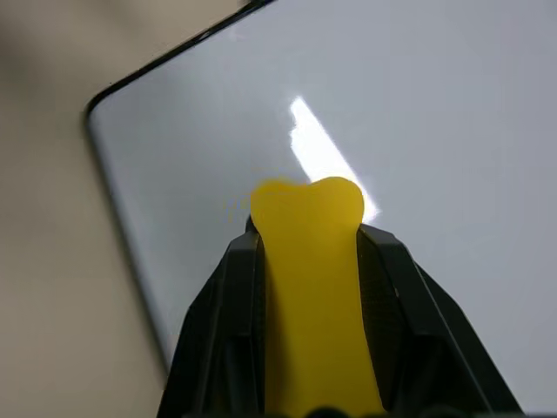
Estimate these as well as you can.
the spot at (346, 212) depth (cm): 10
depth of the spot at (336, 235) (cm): 9
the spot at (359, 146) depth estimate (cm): 13
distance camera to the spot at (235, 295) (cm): 7
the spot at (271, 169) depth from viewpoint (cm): 14
